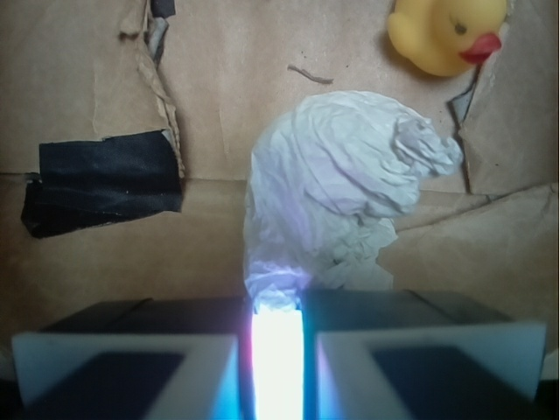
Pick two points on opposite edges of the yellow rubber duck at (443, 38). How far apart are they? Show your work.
Real span ≈ 2.9 cm
Opposite edges: (389, 38), (499, 38)
Span in pixels = 499 − 389 = 110 px
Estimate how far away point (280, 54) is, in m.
0.088
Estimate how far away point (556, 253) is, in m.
0.085
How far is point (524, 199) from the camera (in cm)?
8.9
